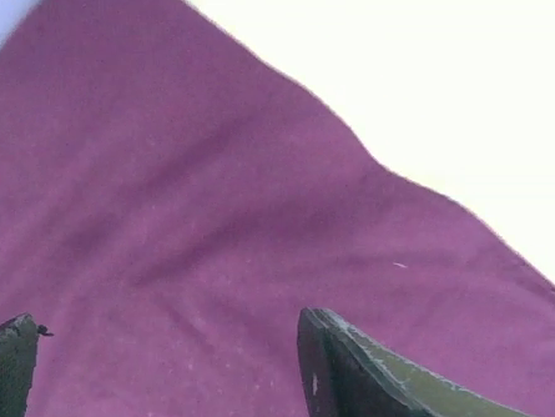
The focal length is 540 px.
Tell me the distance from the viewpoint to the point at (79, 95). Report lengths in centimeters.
The point at (79, 95) sits about 27.2 cm away.
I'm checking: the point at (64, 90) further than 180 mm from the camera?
Yes.
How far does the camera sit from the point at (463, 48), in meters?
Maybe 0.328 m.
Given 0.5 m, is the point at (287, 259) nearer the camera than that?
Yes.
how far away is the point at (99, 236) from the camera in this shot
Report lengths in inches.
About 10.7 in.
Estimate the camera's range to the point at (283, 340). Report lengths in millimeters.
I'd estimate 293 mm.
